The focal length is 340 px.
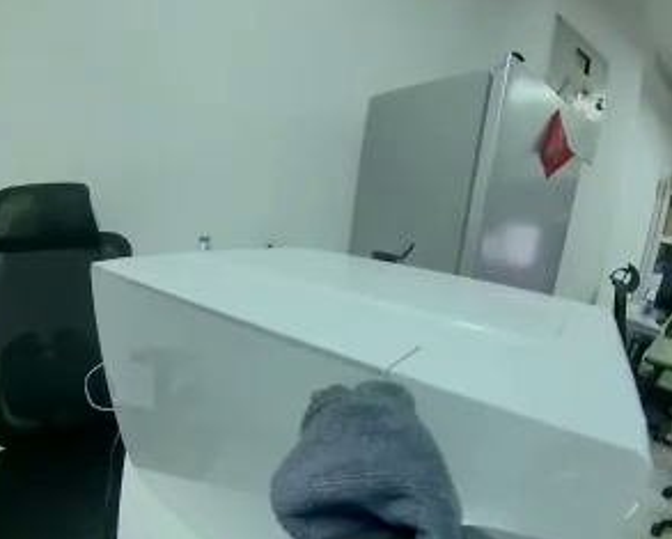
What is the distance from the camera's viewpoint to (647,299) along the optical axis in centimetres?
209.1

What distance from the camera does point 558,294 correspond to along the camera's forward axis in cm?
152.6

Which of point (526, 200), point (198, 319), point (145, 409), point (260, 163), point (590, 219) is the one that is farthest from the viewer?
point (590, 219)

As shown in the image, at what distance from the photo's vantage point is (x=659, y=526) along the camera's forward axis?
0.76 meters

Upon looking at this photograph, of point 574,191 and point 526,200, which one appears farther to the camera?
point 574,191

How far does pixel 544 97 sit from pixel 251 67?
2.936 ft

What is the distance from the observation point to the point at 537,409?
0.09 m

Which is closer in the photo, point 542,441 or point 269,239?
point 542,441

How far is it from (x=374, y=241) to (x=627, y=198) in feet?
6.83

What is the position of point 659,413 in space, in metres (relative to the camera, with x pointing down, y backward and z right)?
(0.889, -1.501, 2.130)

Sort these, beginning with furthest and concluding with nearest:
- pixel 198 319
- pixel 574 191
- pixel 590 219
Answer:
pixel 590 219 > pixel 574 191 > pixel 198 319

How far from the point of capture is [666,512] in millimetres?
859

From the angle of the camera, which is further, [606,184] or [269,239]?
[606,184]

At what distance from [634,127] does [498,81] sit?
162.0cm

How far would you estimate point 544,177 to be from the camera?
86.8cm

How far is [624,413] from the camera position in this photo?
0.08 m

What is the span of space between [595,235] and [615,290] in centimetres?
40.5

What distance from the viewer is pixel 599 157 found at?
4.861 feet

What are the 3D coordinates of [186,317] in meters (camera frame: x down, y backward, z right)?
(0.025, -0.205, -0.087)

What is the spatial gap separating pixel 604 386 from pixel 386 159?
3.501ft

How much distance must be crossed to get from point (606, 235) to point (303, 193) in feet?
5.48

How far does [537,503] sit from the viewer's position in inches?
3.06

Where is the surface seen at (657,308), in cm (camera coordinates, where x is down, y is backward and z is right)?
(17.3, -193.3, 244.5)
